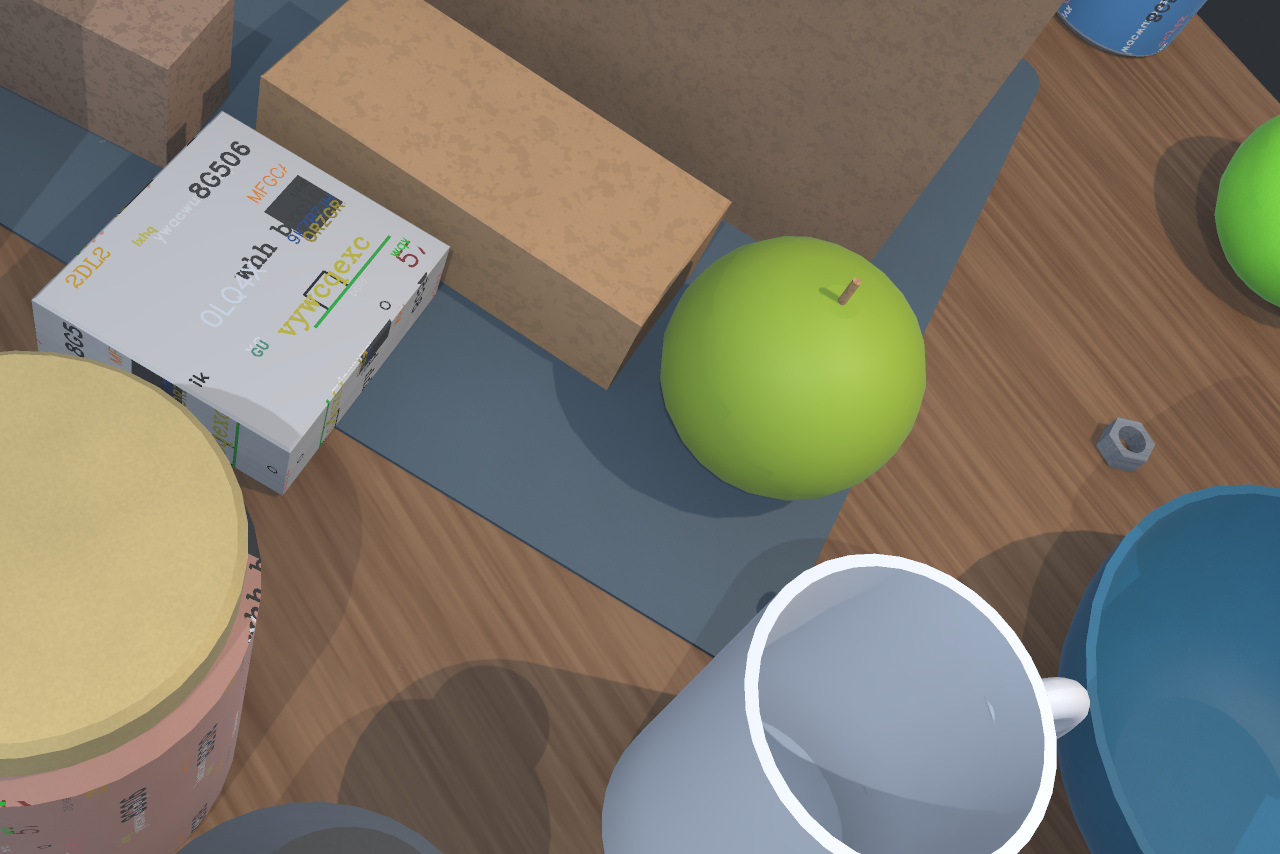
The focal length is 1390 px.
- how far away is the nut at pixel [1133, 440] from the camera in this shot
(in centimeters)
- 49.4 centimetres
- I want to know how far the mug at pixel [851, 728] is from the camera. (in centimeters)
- 37.3 centimetres
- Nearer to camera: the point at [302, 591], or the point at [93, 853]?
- the point at [93, 853]
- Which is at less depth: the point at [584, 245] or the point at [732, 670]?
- the point at [732, 670]
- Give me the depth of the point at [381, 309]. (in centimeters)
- 39.8 centimetres
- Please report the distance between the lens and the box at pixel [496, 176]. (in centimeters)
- 41.9 centimetres
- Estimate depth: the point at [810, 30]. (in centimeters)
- 41.5 centimetres
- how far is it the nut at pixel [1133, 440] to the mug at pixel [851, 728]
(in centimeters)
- 18.5 centimetres
